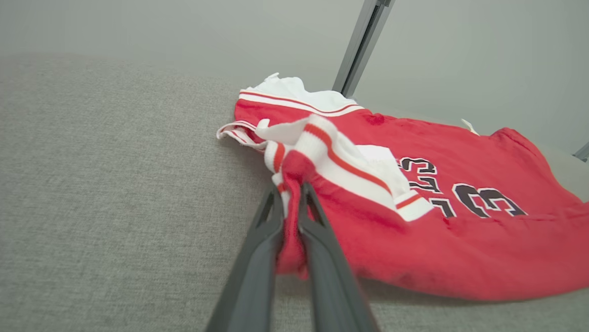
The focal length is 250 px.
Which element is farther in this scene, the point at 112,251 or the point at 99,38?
the point at 99,38

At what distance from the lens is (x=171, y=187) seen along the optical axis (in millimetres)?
167

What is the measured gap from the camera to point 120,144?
0.612ft

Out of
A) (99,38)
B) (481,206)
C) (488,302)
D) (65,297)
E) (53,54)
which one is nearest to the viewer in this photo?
(65,297)

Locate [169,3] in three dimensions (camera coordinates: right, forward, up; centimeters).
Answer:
(-27.3, 53.6, 35.4)

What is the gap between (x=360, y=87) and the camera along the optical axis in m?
0.701

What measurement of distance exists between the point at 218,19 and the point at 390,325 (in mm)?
643

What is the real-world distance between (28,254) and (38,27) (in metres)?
0.715

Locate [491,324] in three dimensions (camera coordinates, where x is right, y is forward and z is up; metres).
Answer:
(0.126, 0.149, -0.101)

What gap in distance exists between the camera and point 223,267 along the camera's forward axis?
0.136 meters

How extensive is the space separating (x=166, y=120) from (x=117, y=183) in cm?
8.1

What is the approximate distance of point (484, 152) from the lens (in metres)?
0.322

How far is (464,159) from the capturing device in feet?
0.956

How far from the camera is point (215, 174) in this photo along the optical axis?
0.185 metres

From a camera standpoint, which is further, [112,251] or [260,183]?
[260,183]

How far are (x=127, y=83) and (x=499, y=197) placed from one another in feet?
1.331

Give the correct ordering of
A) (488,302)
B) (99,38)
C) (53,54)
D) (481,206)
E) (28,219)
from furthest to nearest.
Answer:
(99,38) > (53,54) > (481,206) > (488,302) > (28,219)

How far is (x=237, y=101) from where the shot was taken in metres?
0.281

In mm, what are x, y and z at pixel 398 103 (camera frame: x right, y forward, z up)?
(306, 733, 183)

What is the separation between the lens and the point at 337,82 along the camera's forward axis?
2.258 ft

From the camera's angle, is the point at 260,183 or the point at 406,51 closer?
the point at 260,183

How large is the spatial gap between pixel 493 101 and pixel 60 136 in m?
0.986

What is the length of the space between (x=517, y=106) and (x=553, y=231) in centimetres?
75.8
